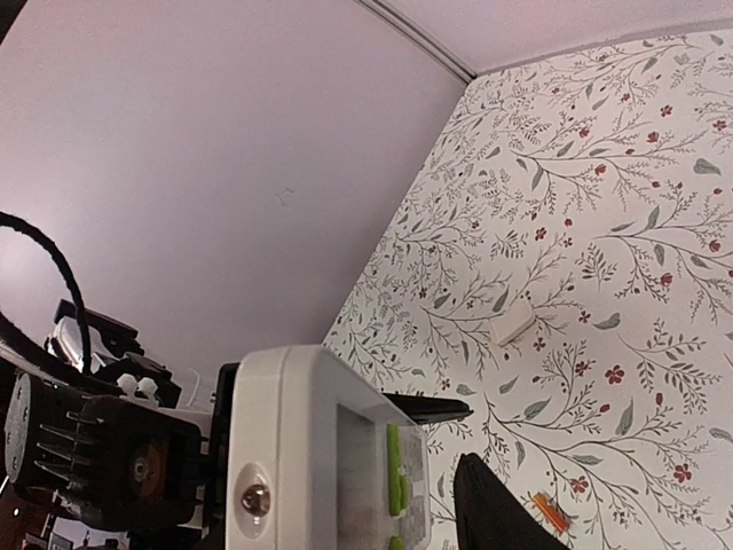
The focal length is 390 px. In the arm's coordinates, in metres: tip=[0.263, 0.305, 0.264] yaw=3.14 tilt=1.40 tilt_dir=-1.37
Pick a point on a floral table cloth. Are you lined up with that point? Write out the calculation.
Floral table cloth: pixel (570, 191)
Where the gripper would land, going straight down: (640, 515)
Error right in the picture ≈ 0.085 m, ignoring height (the point only appears left of the landing spot because of the viewpoint)
Error up in the picture ≈ 0.333 m
Picture right, in the arm's axes = (cos(yaw), sin(yaw)) = (cos(3.14), sin(3.14)) = (-1.000, 0.002)
Picture up, in the arm's axes = (-sin(yaw), cos(yaw)) = (-0.002, -1.000)
Move = error right × picture right + error up × picture up = 0.085 × (-1.000, 0.002) + 0.333 × (-0.002, -1.000) = (-0.086, -0.333) m
Goal = tip + move = (0.263, 0.305) + (-0.086, -0.333) = (0.177, -0.028) m
Length of the move = √((-0.086)² + (-0.333)²) = 0.344 m
Lined up (within 0.02 m)? 0.344 ≥ 0.02, so no
